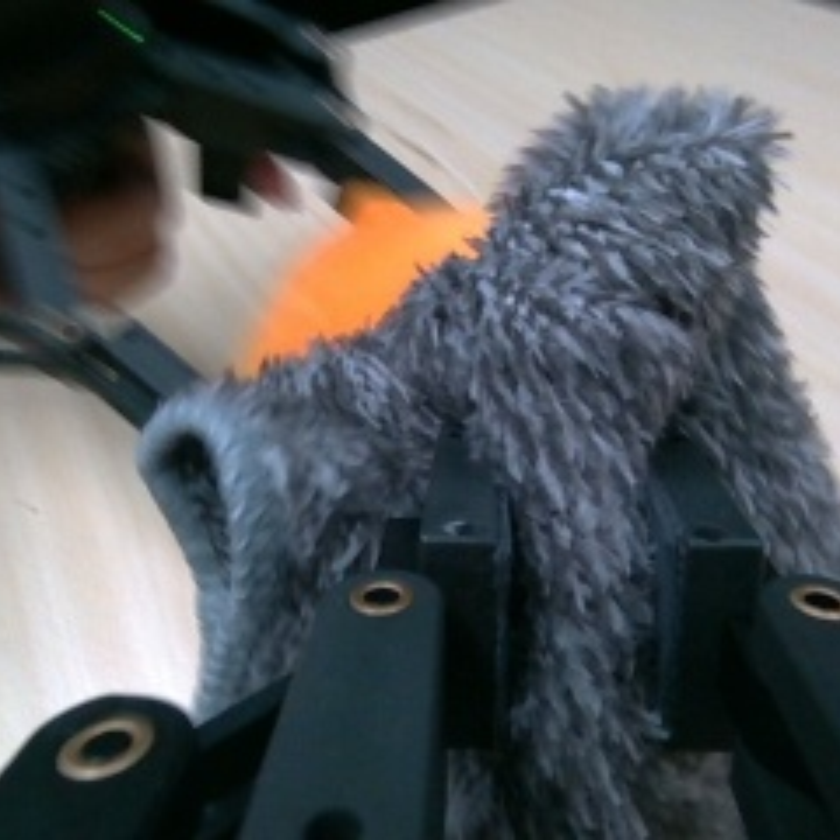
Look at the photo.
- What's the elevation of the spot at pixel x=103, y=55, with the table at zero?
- About 5.1 inches.
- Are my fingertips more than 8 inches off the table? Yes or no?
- No.
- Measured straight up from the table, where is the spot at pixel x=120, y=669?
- About 0.0 inches.
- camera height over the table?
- About 7.5 inches.
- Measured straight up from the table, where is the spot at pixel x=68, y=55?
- About 5.2 inches.
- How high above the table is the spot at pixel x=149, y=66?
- About 5.0 inches.
